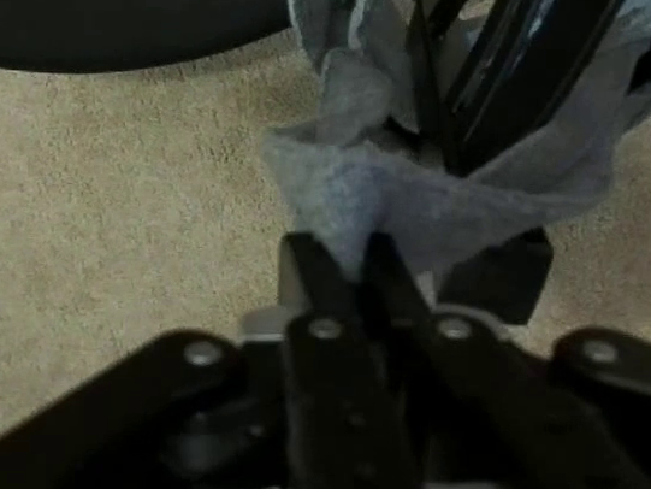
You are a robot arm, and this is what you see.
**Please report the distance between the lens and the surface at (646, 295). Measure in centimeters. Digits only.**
118.5

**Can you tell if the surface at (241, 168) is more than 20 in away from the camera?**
yes

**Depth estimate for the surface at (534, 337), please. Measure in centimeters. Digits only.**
124.8

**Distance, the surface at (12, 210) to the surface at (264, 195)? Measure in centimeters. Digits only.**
44.0

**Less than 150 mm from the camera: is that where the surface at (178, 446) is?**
yes

